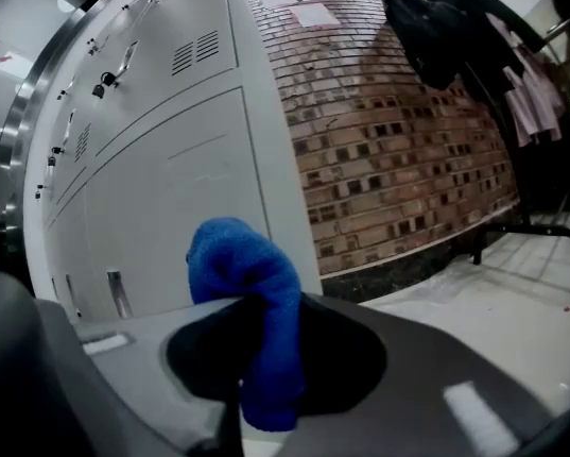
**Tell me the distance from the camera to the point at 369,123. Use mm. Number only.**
492

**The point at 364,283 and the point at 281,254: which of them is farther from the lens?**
point at 364,283

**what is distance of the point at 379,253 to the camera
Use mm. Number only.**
532

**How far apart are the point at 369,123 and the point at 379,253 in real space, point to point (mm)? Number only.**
482

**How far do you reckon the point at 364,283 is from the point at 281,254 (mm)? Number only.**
553

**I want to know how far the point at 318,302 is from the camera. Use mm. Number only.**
91

